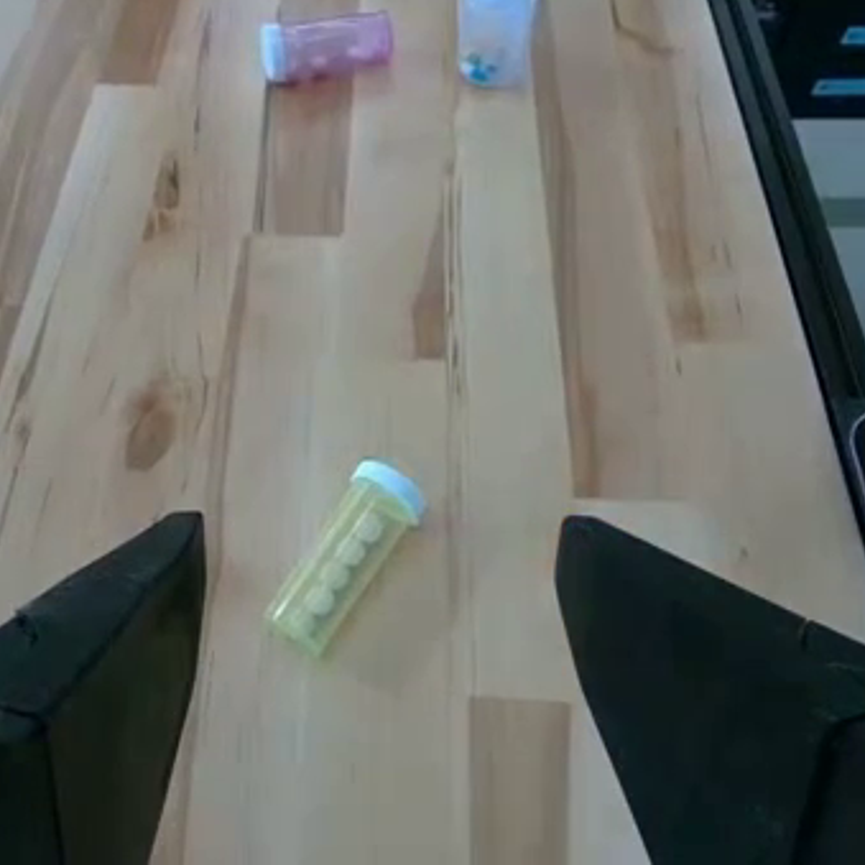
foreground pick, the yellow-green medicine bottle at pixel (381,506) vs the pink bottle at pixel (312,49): the yellow-green medicine bottle
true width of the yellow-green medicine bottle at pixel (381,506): 2.2 centimeters
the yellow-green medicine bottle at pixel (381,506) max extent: 6.5 centimeters
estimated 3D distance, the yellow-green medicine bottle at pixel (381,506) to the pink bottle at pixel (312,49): 23.8 centimeters
